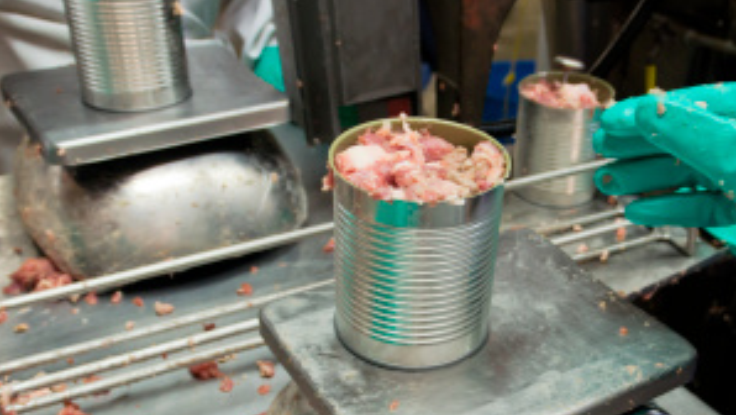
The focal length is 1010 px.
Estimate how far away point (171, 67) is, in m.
0.784
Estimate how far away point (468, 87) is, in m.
0.857
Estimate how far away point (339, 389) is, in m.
0.534
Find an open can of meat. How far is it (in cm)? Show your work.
Location: (416, 263)
Edge pixels: (408, 369), (426, 119)
Size in the image = sqrt((426 - 408)**2 + (369 - 119)**2) = 251 px
Actual size ~ 12.9 cm
Depth = focal length * actual size / size in the image = 1010 * 12.9 / 251 = 51.9 cm
